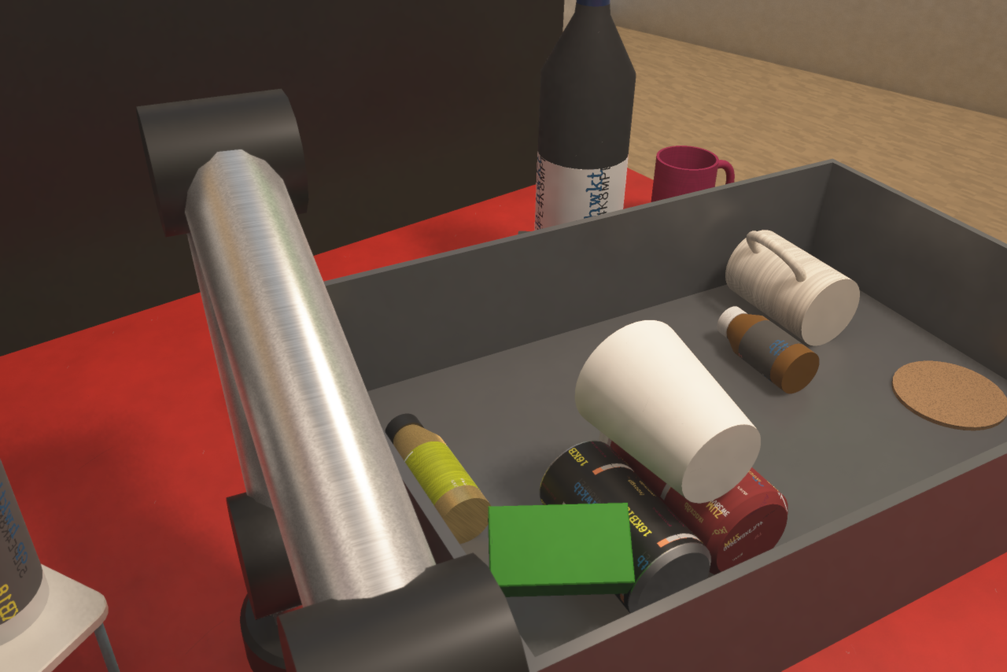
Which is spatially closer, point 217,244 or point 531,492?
point 217,244

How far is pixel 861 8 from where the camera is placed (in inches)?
152.00

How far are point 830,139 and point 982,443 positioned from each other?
293.0cm

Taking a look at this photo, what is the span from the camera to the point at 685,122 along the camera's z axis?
358.5 centimetres

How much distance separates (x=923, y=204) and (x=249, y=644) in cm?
71.9

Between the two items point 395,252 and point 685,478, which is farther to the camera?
point 395,252

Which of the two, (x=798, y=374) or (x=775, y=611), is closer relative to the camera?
(x=775, y=611)

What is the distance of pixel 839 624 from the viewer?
1.959 feet

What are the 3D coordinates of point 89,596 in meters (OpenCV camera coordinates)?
(-0.247, 0.156, 0.550)

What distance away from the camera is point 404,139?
46.89 inches

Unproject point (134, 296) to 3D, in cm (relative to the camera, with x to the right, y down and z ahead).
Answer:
(-42.3, -4.6, 105.7)

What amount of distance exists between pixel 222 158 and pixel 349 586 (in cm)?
25.2

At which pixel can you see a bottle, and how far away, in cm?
[584,120], 83.1 cm

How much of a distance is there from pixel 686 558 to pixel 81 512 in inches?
17.69

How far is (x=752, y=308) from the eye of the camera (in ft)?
3.11

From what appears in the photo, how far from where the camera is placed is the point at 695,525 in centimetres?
62.5

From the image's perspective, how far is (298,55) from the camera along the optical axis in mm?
1046

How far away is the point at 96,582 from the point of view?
0.64 meters
